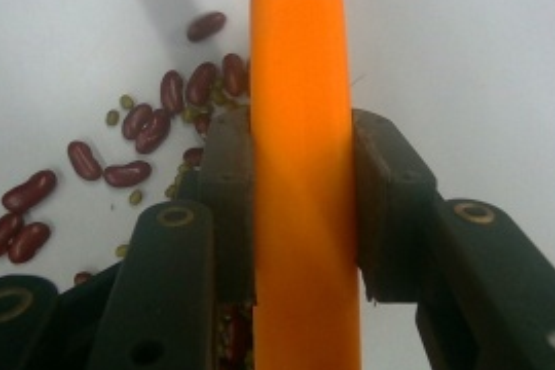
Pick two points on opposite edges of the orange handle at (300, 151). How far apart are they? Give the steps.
Physical size ≈ 1.8 cm
Edges: (256, 152), (350, 151)
Apparent size = sqrt((350 - 256)^2 + (152 - 151)^2) = 94 px
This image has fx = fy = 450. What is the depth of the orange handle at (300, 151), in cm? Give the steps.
Depth = focal length * physical size / apparent size = 450 * 1.8 / 94 = 8.6 cm
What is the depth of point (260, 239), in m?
0.083
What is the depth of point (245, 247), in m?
0.075
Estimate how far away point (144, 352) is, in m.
0.049
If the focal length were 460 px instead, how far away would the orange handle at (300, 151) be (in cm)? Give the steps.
Depth = focal length * physical size / apparent size = 460 * 1.8 / 94 = 8.8 cm
